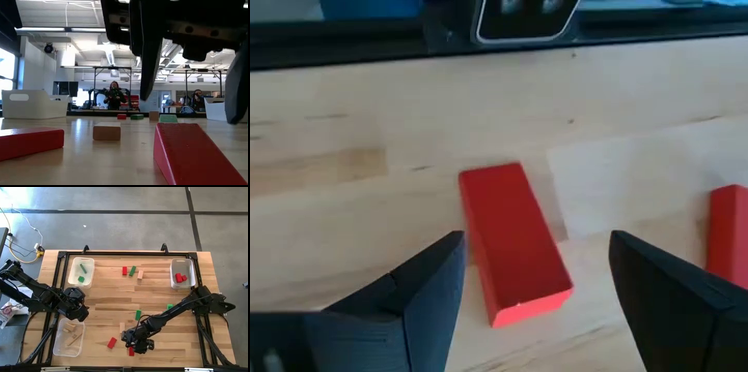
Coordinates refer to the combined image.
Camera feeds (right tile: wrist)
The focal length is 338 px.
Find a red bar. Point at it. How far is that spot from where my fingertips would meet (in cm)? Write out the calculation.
Where the fingertips would meet: at (543, 243), depth ~ 10.9 cm
Red bar: at (514, 243), depth ~ 12.9 cm
Ahead = object depth - fingertip depth = 12.9 - 10.9 = 2.0 cm
Right of the fingertips ~ -0.9 cm
Down from the fingertips ~ 0.3 cm
Total distance = sqrt(ahead**2 + right**2 + down**2) = sqrt(2.0**2 + (-0.9)**2 + 0.3**2) = 2.2 cm
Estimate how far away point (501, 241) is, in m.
0.129
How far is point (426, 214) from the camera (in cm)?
13.8
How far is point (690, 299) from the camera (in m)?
0.066
